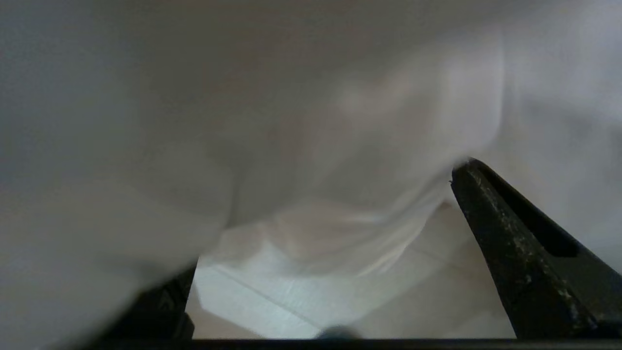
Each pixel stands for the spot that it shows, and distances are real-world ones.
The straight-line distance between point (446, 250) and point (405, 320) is 14.5 cm.
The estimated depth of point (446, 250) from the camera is 54.6 cm.
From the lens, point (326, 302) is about 58.8 cm away.
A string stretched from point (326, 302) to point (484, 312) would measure 27.2 cm.
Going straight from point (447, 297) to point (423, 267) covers 6.2 cm.
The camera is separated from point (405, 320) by 55.3 cm.
